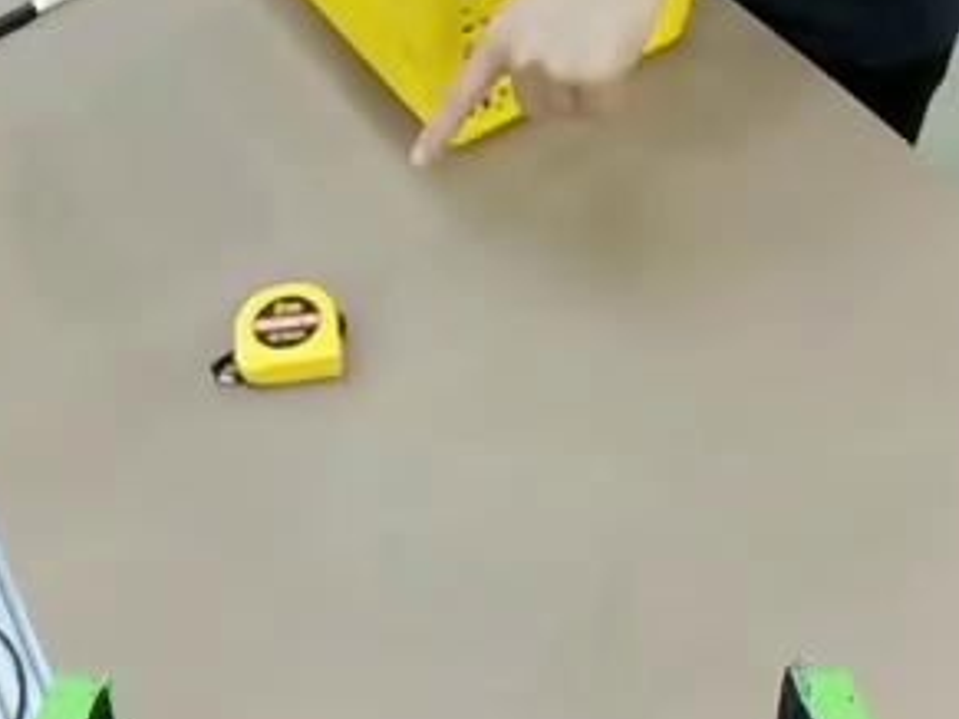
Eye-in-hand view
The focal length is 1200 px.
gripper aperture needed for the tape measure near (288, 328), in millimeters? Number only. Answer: 62
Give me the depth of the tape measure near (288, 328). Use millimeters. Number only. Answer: 664
